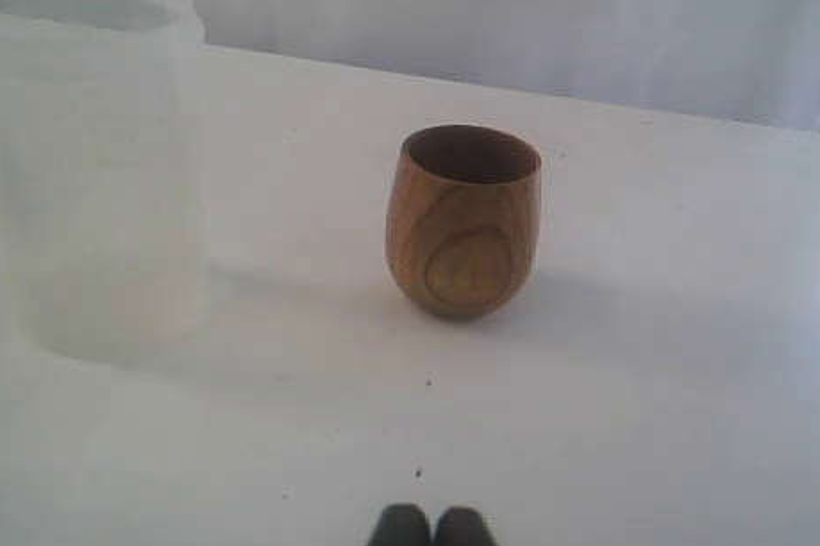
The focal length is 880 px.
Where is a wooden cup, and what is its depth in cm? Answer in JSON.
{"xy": [461, 218], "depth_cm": 38.8}
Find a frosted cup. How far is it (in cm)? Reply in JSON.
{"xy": [77, 159], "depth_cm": 32.8}
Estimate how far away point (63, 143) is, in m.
0.323
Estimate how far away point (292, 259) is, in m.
0.476
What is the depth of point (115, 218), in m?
0.351
